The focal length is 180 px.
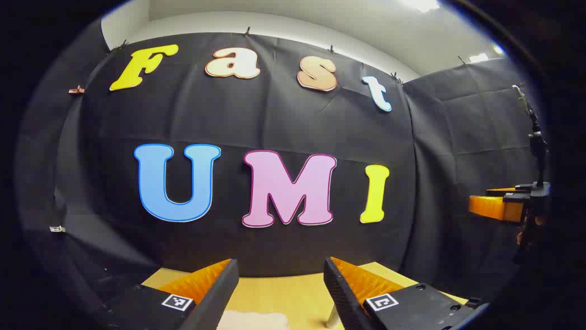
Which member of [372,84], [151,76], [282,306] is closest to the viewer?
[282,306]

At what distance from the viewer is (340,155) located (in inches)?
29.79

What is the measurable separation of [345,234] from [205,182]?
0.623 m

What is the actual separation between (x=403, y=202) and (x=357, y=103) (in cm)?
64.5

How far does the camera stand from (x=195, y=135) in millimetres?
601

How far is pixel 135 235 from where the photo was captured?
1.591 feet

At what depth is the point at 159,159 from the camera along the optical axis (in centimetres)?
54.1

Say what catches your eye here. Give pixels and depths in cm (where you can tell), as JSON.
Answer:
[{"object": "small slim skin care container", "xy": [332, 316]}, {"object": "wooden table", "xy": [282, 295], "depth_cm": 47.6}]

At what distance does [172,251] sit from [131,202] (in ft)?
0.952

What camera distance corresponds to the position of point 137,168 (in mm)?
513

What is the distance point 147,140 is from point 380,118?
44.05 inches

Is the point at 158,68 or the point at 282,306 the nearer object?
the point at 282,306

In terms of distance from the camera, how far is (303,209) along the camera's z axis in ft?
2.171

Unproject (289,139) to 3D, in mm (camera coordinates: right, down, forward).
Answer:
(-15, -113, 697)

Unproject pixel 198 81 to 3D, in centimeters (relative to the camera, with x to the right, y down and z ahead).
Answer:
(-40.3, -42.6, 63.3)

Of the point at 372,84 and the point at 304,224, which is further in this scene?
the point at 372,84

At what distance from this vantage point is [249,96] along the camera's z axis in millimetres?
684

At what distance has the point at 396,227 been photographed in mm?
804
